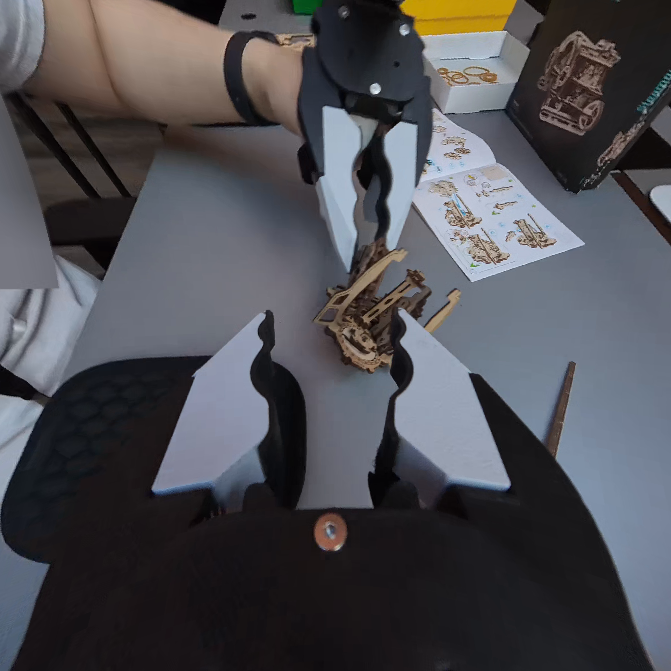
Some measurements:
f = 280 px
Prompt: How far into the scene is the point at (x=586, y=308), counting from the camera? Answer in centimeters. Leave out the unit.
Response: 26.0

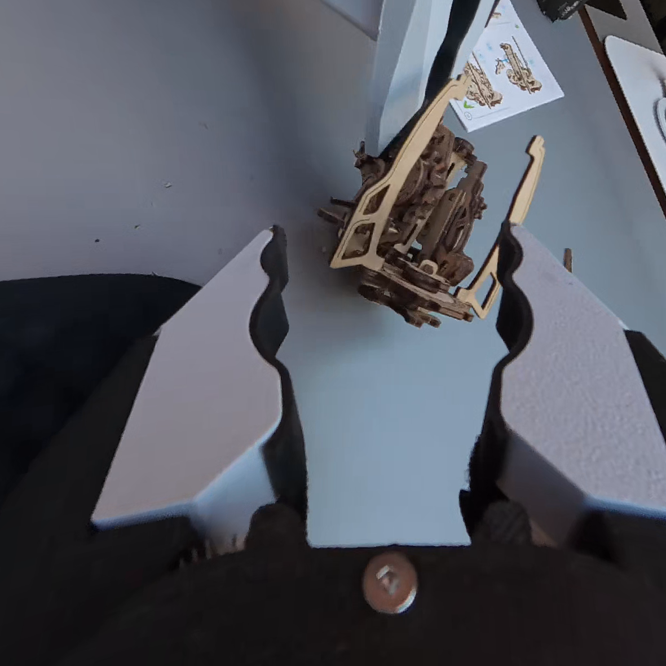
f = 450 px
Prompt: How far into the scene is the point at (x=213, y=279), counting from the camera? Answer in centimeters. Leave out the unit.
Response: 11.0

